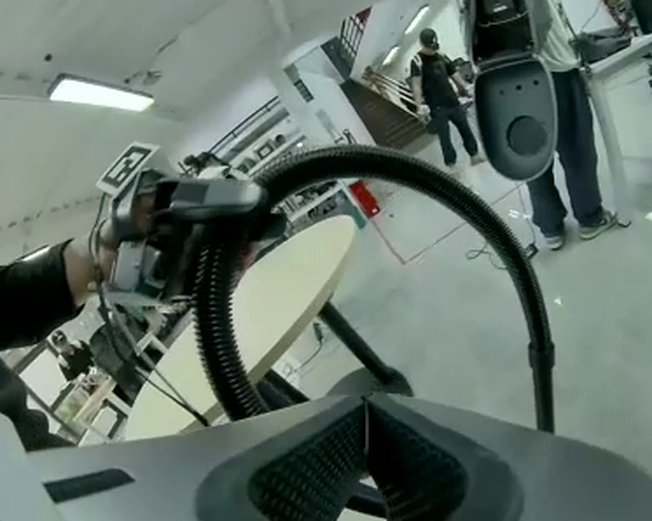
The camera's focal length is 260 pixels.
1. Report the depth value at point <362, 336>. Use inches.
Point <362, 336> sits about 62.9 in away.
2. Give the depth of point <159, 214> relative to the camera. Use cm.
Depth: 22.1 cm.
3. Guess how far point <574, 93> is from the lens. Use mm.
The depth is 647 mm.
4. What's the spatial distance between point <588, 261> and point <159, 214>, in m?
roughly 1.471 m
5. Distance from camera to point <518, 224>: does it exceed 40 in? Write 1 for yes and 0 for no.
1
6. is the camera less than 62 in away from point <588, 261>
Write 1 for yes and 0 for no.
1
